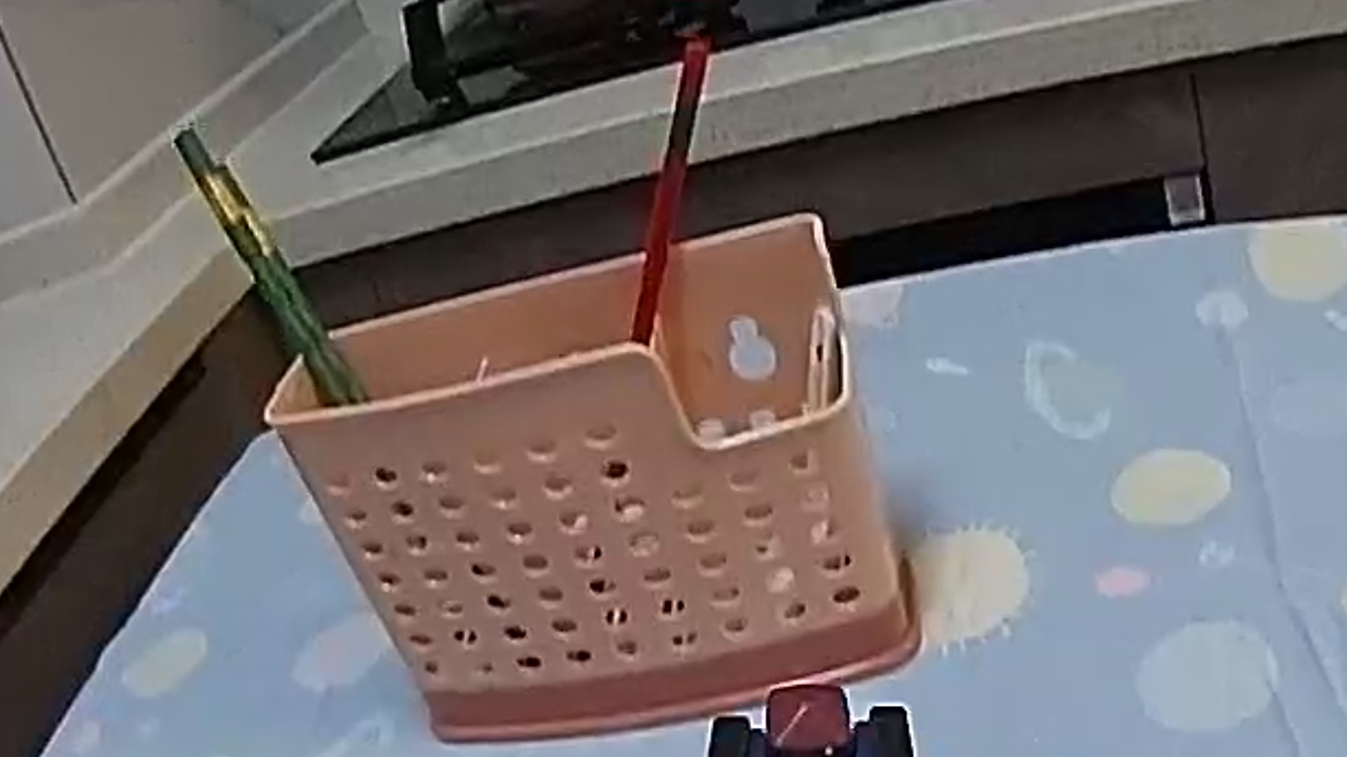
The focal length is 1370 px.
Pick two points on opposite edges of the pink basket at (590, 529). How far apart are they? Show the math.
Actual size ≈ 16.0 cm
Edges: (534, 279), (643, 724)
Size in pixels = √((643 - 534)² + (724 - 279)²) = 458 px
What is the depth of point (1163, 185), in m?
0.882
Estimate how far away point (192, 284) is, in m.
0.872
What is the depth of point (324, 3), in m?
1.380
